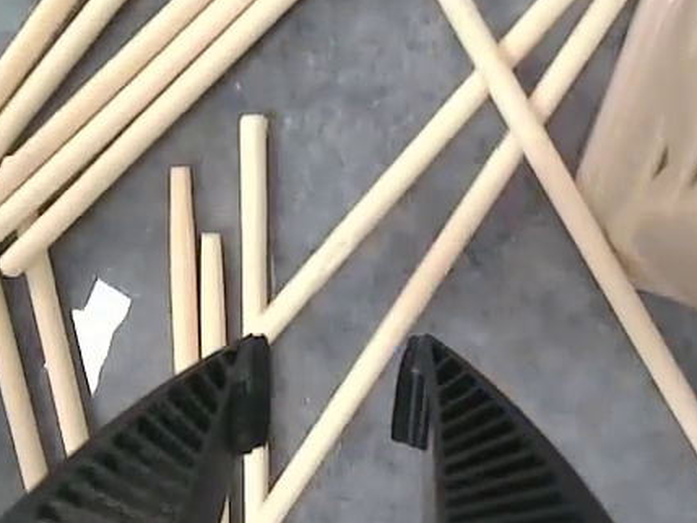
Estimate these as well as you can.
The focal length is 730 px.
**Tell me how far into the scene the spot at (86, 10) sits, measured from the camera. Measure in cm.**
15.4 cm

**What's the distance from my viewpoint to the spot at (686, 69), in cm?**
12.8 cm

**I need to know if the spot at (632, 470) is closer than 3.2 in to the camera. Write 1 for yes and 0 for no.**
0

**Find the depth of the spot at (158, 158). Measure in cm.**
16.3 cm

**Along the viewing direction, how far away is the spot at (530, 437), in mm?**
105 mm

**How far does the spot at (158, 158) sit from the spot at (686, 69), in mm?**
108 mm

